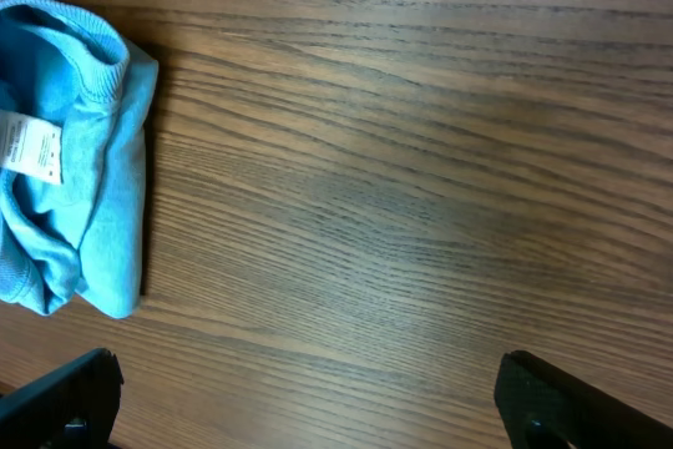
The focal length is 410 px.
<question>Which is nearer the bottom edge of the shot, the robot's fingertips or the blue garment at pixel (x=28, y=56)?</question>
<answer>The robot's fingertips are closer to the bottom edge than the blue garment at pixel (x=28, y=56).</answer>
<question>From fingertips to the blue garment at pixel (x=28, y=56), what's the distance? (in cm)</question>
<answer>Looks like 18.1 centimetres.</answer>
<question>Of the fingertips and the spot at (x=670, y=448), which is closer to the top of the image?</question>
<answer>The fingertips are closer to the top edge than the spot at (x=670, y=448).</answer>
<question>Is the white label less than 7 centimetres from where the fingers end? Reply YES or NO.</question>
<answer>NO</answer>
